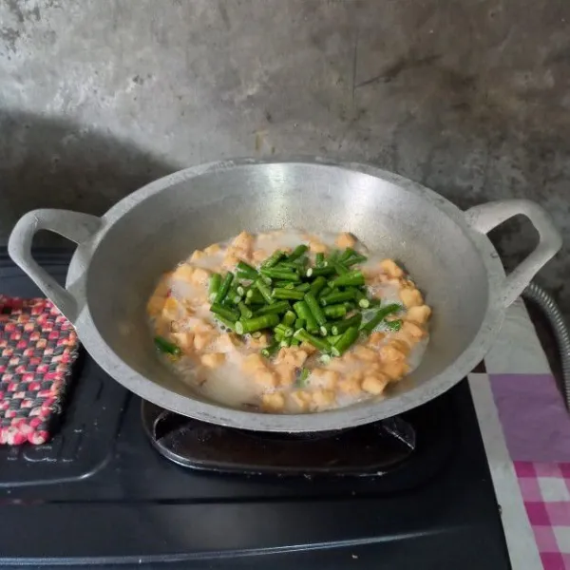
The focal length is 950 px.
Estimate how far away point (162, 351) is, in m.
0.738
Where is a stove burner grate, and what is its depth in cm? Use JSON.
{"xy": [280, 446], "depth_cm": 68.8}
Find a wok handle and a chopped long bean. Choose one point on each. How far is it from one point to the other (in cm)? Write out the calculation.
Wok handle: pixel (62, 227), depth ≈ 70.9 cm
Chopped long bean: pixel (256, 324), depth ≈ 73.9 cm
Difference across the image ≈ 16.2 cm
Depth difference = 73.9 - 70.9 = 3.0 cm
Straight-line distance = sqrt(difference across the image^2 + depth difference^2) = sqrt(16.2^2 + 3.0^2) = 16.5 cm
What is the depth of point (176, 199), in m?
0.799
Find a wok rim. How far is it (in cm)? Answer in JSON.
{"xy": [291, 419], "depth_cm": 61.9}
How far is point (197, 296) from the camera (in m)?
0.785
